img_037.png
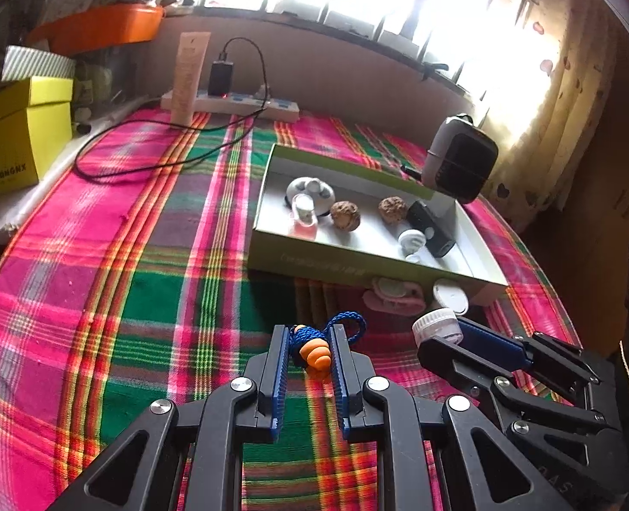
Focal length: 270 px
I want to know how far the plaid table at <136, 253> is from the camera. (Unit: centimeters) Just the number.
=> 15.9
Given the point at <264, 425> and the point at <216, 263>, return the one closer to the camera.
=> point at <264, 425>
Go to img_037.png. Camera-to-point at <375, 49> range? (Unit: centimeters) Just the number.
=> 48.9
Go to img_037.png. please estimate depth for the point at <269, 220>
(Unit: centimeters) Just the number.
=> 22.0
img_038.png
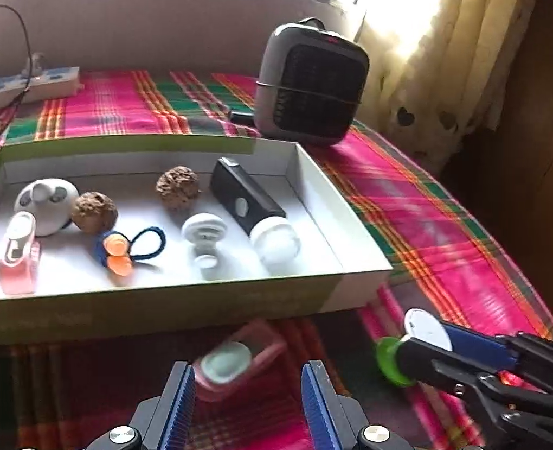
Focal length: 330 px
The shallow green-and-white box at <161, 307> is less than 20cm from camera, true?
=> Yes.
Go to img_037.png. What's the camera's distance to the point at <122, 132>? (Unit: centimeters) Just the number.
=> 27.4
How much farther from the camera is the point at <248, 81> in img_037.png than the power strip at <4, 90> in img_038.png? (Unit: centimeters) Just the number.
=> 19.8
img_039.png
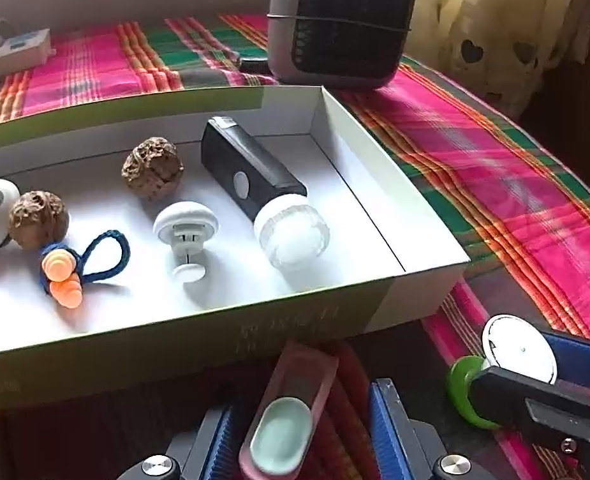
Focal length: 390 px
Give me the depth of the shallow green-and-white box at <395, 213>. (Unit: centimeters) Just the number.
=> 17.8
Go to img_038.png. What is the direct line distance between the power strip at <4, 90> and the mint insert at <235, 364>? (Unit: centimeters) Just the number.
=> 43.3
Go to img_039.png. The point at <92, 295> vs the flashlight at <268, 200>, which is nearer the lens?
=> point at <92, 295>
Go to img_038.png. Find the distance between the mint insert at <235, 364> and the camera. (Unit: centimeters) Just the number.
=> 12.8
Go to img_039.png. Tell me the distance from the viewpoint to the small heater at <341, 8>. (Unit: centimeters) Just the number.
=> 26.6
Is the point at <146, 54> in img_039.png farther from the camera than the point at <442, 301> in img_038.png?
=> Yes.
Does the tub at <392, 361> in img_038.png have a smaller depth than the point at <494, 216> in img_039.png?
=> Yes.
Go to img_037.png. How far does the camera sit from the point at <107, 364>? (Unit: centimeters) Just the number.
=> 10.4
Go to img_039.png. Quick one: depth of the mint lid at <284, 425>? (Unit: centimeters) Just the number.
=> 10.5
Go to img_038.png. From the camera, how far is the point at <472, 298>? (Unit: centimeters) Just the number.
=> 25.6
